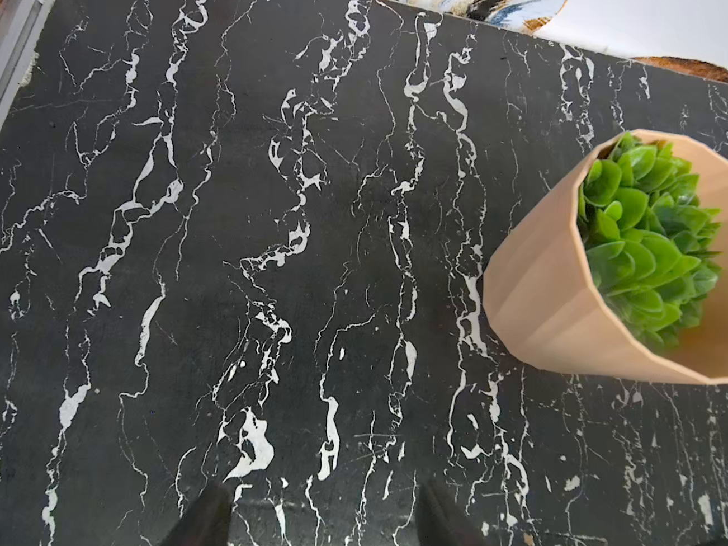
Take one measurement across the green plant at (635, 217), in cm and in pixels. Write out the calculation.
True size: about 9.4 cm
Edge pixels: (591, 167), (704, 297)
Apparent size = sqrt((704 - 591)^2 + (297 - 167)^2) = 172 px
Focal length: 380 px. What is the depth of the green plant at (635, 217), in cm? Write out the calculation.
Distance from the camera = focal length * true size / apparent size = 380 * 9.4 / 172 = 20.8 cm
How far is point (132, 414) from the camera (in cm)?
25.1
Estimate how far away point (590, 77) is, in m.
0.387
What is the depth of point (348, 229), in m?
0.307
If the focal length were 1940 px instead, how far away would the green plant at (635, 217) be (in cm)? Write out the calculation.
Distance from the camera = focal length * true size / apparent size = 1940 * 9.4 / 172 = 106.0 cm
